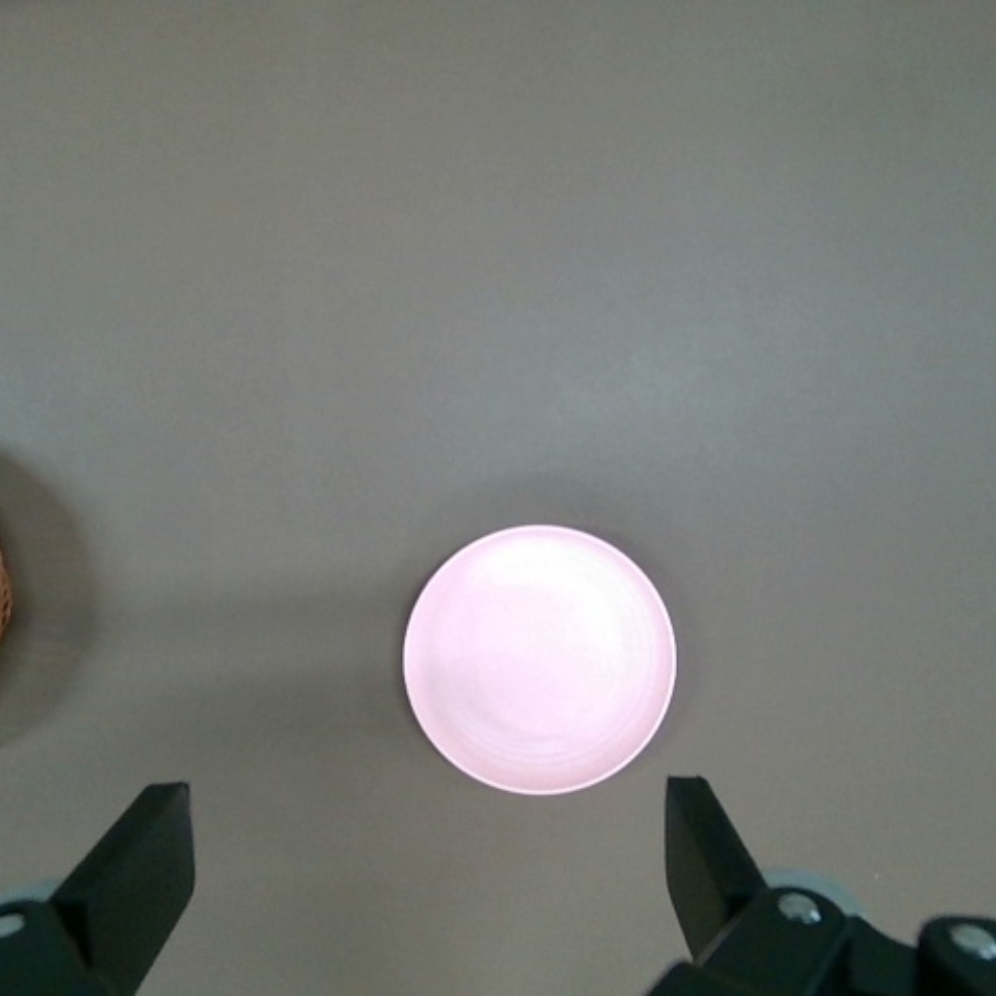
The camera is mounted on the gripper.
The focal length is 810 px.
What's the pink plate located at (540,644)'s width?
=> 7.7 inches
